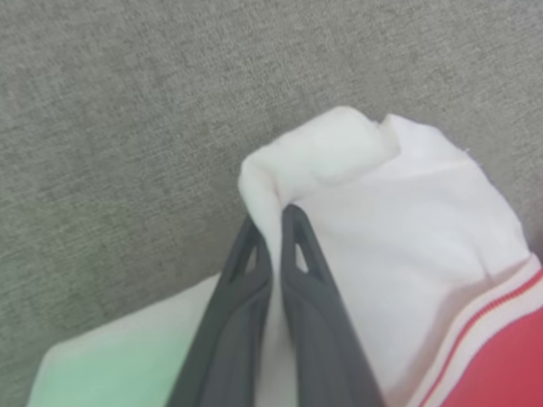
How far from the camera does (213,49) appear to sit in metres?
0.134

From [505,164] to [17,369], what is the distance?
17.5 cm

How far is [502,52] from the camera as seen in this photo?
15.9 centimetres

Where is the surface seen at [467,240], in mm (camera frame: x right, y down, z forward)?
(60, 11, 126)

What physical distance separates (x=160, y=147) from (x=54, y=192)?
0.107 ft

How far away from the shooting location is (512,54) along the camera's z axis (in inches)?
6.27

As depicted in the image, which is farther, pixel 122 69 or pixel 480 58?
pixel 480 58

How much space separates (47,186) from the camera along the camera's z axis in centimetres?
12.2

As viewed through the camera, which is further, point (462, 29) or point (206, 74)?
point (462, 29)

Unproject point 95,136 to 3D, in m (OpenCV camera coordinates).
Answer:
(-0.052, -0.020, 0.126)

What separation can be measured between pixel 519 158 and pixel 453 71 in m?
0.044

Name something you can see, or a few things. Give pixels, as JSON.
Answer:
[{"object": "white sleeve", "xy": [431, 226]}]

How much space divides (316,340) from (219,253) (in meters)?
0.066

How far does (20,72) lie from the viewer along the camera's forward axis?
0.123m

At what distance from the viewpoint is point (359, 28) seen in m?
0.145

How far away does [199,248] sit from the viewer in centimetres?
13.0

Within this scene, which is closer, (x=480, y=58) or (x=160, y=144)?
(x=160, y=144)

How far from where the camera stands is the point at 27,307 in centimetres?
11.9
